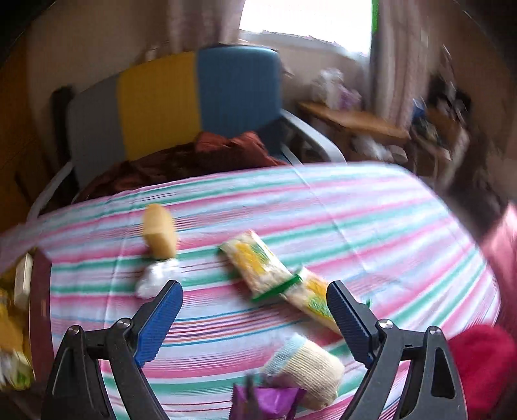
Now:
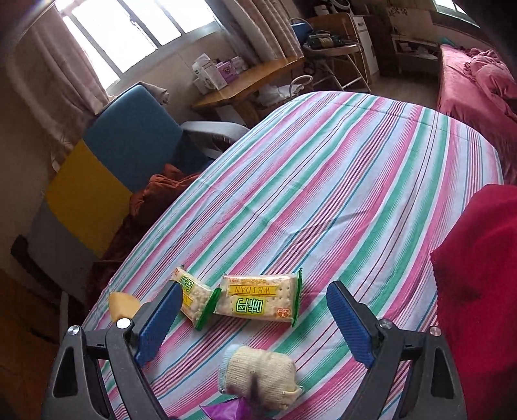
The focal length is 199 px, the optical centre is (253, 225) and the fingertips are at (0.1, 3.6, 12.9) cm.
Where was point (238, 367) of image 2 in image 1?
[307, 358]
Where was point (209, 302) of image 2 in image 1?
[283, 283]
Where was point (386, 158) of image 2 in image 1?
[438, 262]
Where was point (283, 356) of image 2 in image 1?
[336, 358]
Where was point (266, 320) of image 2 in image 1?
[325, 325]
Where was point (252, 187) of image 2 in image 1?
[344, 212]
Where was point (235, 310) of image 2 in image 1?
[307, 304]
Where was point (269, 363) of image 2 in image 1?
[334, 362]
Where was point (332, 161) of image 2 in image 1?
[407, 239]
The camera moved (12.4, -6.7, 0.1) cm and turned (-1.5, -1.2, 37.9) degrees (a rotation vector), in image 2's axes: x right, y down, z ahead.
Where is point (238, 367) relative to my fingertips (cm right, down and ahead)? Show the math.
In image 1: (307, 358)
Lens distortion: too large to triangulate
Depth ≈ 14.4 cm
Right of the camera ≈ -1.4 cm
Down from the camera ≈ 12.7 cm
From the fingertips = (right, down, depth) - fingertips = (-1.4, 12.7, 14.4) - (0.1, 3.6, 12.9) = (-1.5, 9.1, 1.5) cm
Between the fingers? no
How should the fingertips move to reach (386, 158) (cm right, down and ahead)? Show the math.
In image 1: (438, 262)
Lens distortion: too large to triangulate
Depth ≈ 23.8 cm
Right of the camera ≈ 19.9 cm
Down from the camera ≈ -10.1 cm
From the fingertips = (right, down, depth) - fingertips = (19.9, -10.1, 23.8) - (0.1, 3.6, 12.9) = (19.8, -13.7, 10.9) cm
Between the fingers? no
